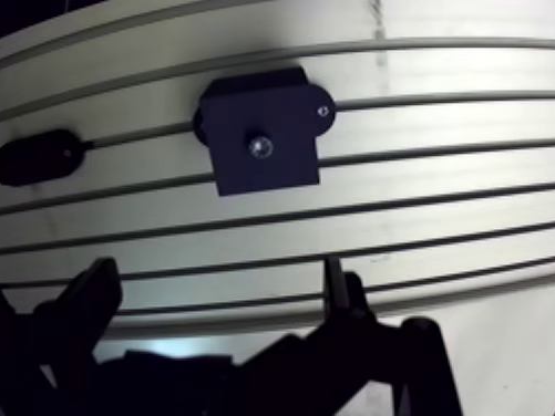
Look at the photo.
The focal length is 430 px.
Query: Distance from camera: which is greater, the spot at [229, 118] or the spot at [383, 278]?
Result: the spot at [383, 278]
Query: farther from camera: the spot at [421, 51] or the spot at [293, 289]?
Result: the spot at [293, 289]
Query: Do you think the spot at [299, 117] or the spot at [412, 121] is closer to the camera?
Result: the spot at [299, 117]
Query: What's the distance from my viewpoint to the spot at [106, 22]?
Result: 31.0 cm
